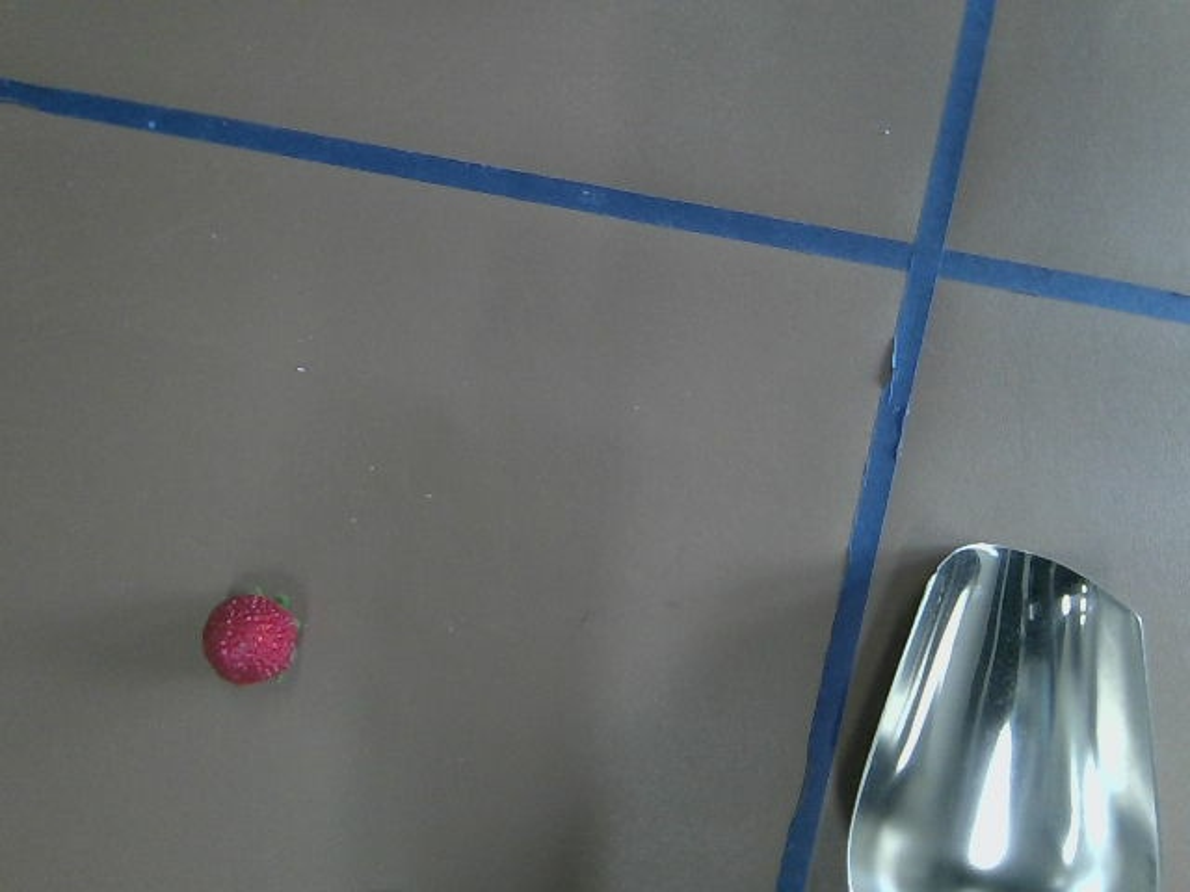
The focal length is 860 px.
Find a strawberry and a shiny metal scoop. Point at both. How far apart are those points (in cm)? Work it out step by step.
Strawberry: pixel (250, 636), depth ≈ 29.7 cm
Shiny metal scoop: pixel (1010, 770), depth ≈ 29.2 cm
Difference in the image plane ≈ 26.4 cm
Depth difference = 29.7 − 29.2 = 0.5 cm
Distance = √(difference in the image plane² + depth difference²) = √(26.4² + 0.5²) = 26.4 cm
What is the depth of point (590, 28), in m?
0.31
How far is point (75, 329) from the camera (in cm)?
32.2
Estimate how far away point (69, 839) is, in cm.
32.7
